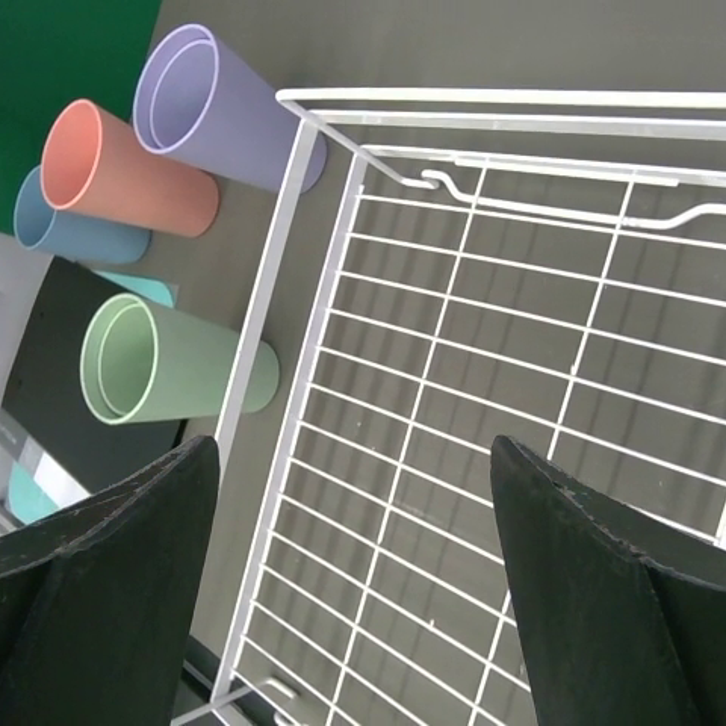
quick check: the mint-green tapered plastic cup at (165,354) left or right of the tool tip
Left
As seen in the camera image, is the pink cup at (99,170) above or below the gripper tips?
Above
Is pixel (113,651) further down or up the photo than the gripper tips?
Down
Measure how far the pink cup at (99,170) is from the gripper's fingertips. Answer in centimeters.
Approx. 38.7 centimeters
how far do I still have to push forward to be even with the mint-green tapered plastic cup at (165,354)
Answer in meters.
Approx. 0.167 meters
